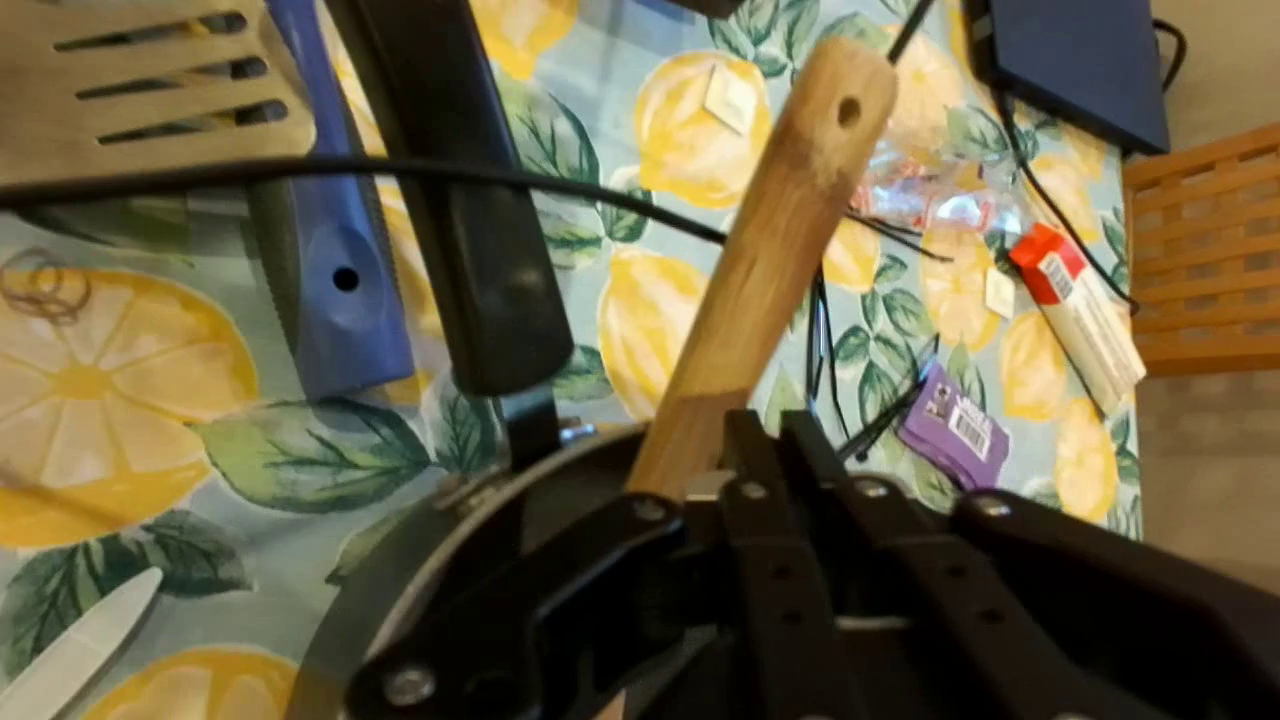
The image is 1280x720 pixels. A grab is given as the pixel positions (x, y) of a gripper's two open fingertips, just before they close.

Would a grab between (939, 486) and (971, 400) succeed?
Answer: Yes

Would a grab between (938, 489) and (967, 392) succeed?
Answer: Yes

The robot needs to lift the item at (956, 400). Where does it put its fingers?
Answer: [[936, 490], [969, 392]]

